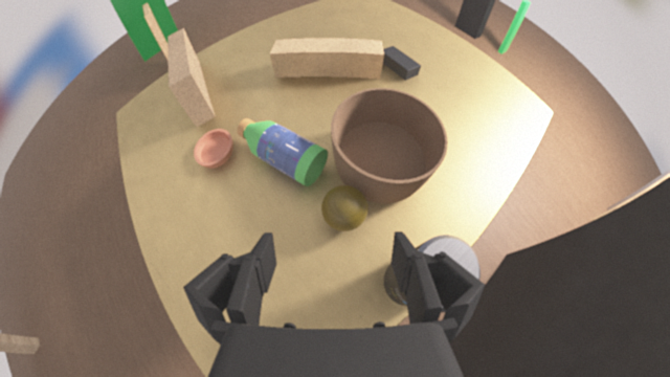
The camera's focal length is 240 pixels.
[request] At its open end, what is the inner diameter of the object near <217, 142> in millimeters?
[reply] 62 millimeters
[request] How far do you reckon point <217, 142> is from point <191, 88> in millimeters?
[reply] 105 millimeters
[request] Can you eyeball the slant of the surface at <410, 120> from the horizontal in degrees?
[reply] 86 deg
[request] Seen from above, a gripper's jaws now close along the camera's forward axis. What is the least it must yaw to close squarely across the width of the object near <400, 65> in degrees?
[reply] 55 deg
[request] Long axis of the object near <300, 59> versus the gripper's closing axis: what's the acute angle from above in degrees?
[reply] 3 deg
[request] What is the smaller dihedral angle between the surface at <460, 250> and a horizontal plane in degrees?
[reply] 0 deg
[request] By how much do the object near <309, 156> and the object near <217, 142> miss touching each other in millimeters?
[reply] 16 millimeters
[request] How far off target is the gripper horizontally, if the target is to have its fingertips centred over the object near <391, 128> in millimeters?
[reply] 171 millimeters
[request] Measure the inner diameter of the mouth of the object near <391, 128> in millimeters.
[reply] 142 millimeters
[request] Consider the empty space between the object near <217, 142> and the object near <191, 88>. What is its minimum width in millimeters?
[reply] 45 millimeters
